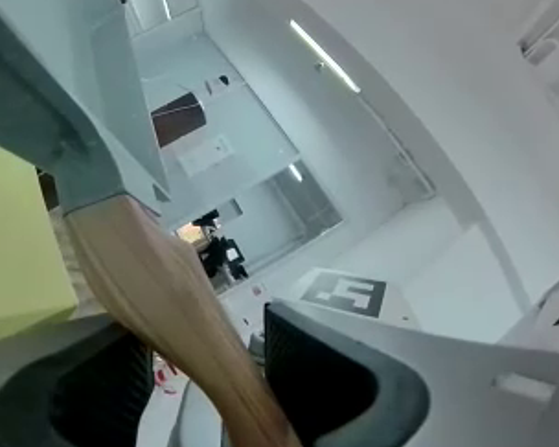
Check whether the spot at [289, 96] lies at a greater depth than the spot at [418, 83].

Yes

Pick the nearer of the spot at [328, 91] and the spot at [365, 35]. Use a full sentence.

From the camera's viewpoint, the closer of the spot at [328, 91] and the spot at [365, 35] is the spot at [365, 35].

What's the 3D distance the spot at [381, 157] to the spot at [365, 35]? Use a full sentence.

The Euclidean distance from the spot at [381, 157] to the spot at [365, 35] measures 2.25 meters.

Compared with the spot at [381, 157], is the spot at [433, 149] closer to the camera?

Yes

